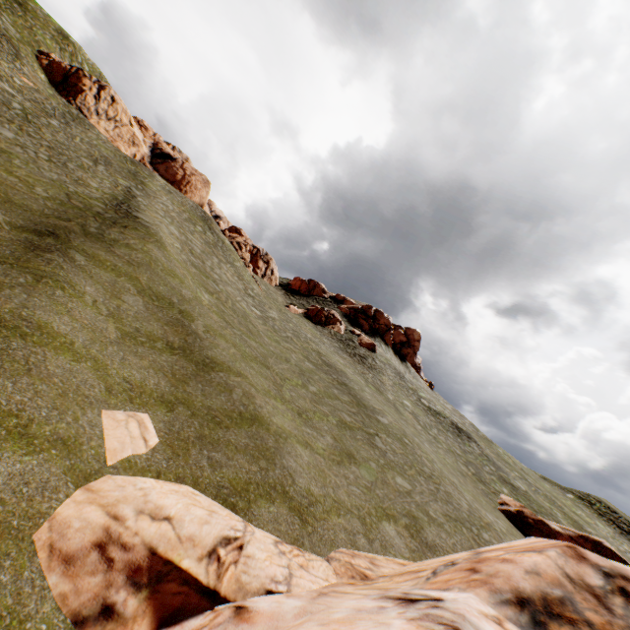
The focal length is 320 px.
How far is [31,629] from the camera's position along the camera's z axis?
14.4 feet

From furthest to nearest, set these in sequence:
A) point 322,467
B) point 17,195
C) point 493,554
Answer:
point 17,195 > point 322,467 > point 493,554

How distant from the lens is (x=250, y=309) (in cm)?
2912

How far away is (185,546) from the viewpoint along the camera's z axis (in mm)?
6293

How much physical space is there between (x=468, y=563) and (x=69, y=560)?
7.54 metres

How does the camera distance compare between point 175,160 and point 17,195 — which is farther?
point 175,160

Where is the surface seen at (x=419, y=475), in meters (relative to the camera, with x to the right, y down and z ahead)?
(6.15, 9.44, 18.48)

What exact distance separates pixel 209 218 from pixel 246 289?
16450mm

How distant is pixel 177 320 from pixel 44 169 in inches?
575

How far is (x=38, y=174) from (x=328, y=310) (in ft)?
121

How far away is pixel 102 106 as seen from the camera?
41.9m

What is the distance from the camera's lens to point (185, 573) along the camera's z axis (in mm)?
5836

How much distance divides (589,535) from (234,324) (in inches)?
1254

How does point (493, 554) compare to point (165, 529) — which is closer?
point (165, 529)

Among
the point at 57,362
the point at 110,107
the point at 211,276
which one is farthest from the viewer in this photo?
the point at 110,107

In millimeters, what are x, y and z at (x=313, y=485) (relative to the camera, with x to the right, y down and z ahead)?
(-53, 6163, 11367)

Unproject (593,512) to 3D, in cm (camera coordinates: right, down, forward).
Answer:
(4238, 3008, 4800)

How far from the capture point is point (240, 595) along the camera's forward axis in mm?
5949

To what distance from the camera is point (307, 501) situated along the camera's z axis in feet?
34.2

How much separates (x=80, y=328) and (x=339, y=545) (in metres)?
10.5

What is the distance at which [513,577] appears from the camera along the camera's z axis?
18.2 ft

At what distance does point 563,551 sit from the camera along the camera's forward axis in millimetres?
6102
